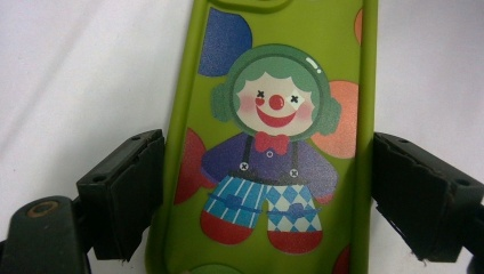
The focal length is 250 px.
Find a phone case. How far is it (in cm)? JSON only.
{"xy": [263, 212], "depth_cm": 8.0}
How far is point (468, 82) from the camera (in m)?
0.11
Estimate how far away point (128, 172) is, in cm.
6.5
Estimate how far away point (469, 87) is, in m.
0.11
